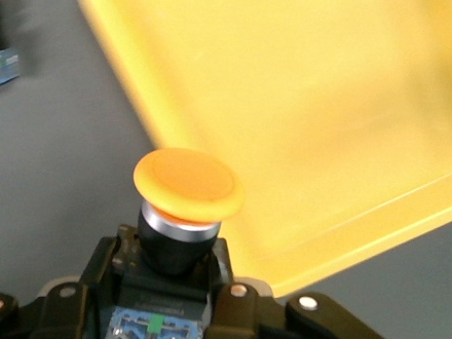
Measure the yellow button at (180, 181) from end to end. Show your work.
Real size: about 3.8 cm
Opposite edges: (136, 167), (241, 202)
Apparent size = sqrt((241 - 136)^2 + (202 - 167)^2) = 111 px
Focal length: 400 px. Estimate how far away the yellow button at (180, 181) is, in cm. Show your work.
Distance = focal length * real size / apparent size = 400 * 3.8 / 111 = 13.7 cm
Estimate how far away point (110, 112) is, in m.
0.334
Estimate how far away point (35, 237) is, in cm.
36.3
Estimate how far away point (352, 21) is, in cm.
32.3
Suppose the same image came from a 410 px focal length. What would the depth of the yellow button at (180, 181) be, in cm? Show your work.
Distance = focal length * real size / apparent size = 410 * 3.8 / 111 = 14.0 cm
